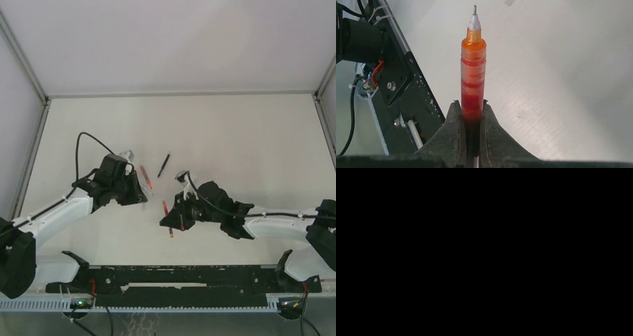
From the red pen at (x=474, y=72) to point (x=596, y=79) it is 5 inches.
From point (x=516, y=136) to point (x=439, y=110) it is 4 inches.
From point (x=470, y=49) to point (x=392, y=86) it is 11 inches.
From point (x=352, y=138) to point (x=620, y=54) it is 17 inches.
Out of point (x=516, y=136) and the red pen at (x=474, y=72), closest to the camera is the red pen at (x=474, y=72).
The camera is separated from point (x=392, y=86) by 14 inches.
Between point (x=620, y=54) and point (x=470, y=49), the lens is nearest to point (x=470, y=49).
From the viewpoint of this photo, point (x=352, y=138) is 17 inches away.
